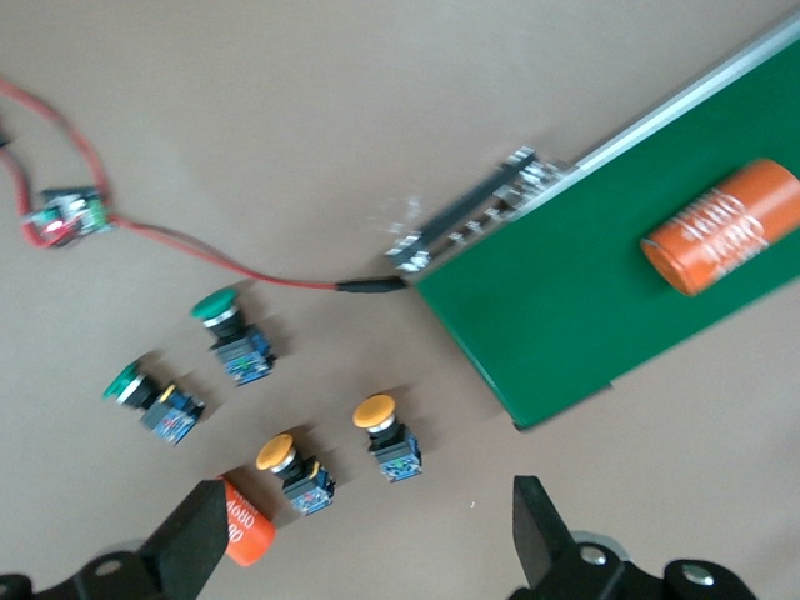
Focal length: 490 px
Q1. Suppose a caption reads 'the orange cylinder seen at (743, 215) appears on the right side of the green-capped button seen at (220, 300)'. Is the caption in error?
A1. no

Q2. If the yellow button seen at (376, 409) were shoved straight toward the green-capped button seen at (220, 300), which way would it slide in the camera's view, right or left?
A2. left

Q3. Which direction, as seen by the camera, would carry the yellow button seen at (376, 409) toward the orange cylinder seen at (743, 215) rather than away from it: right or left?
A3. right

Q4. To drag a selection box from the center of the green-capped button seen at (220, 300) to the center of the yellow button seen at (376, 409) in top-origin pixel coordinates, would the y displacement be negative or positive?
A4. positive

